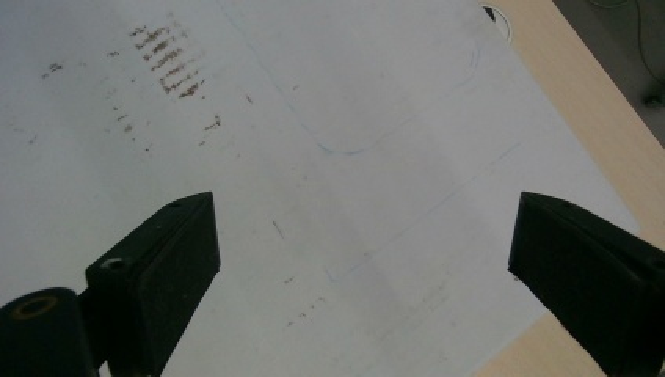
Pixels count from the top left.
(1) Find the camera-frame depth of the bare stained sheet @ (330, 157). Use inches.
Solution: Close to 11.2 in.
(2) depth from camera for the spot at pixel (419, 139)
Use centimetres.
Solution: I'd say 29.7 cm.
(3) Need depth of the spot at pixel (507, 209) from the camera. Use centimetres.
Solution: The camera is 30.1 cm from the spot at pixel (507, 209).
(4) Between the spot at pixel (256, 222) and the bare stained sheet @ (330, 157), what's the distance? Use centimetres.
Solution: Looks like 7.9 cm.
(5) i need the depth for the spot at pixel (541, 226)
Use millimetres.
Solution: The spot at pixel (541, 226) sits about 81 mm away.
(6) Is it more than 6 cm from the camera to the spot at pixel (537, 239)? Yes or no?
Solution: Yes.
